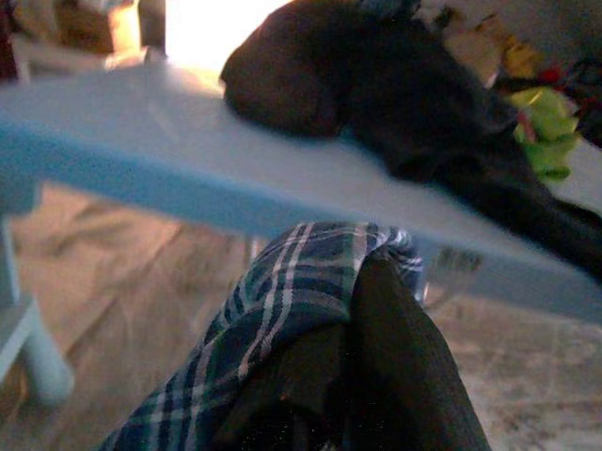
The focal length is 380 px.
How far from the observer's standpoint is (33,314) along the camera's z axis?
2.441ft

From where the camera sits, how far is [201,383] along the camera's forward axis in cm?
6.8

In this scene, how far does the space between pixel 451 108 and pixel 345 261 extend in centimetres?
32.1

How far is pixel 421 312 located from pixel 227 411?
0.04m

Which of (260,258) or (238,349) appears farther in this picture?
(260,258)

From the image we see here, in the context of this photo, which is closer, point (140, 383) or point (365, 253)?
point (365, 253)

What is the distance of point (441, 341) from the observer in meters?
0.07

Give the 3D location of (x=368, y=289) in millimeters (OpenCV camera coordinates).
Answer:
(12, 13, 71)

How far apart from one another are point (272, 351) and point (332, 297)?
1.5 centimetres

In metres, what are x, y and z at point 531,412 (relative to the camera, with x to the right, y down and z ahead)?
(0.623, 0.520, 1.029)

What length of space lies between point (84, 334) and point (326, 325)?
1.11 metres

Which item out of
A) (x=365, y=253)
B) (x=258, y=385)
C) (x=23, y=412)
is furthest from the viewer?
(x=23, y=412)

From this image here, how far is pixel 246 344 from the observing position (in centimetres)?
6.6

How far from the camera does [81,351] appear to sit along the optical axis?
93.3cm

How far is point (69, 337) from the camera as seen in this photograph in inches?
37.78

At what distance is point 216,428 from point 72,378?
3.365ft

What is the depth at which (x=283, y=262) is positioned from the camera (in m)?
0.08

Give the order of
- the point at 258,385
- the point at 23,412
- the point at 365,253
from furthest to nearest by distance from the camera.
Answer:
1. the point at 23,412
2. the point at 365,253
3. the point at 258,385

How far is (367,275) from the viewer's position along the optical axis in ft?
0.25

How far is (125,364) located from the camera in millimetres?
928

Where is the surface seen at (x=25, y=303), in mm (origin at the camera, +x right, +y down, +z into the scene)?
(-522, 153, 711)

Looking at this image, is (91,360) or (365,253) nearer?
(365,253)

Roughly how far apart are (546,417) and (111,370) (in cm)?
114.1
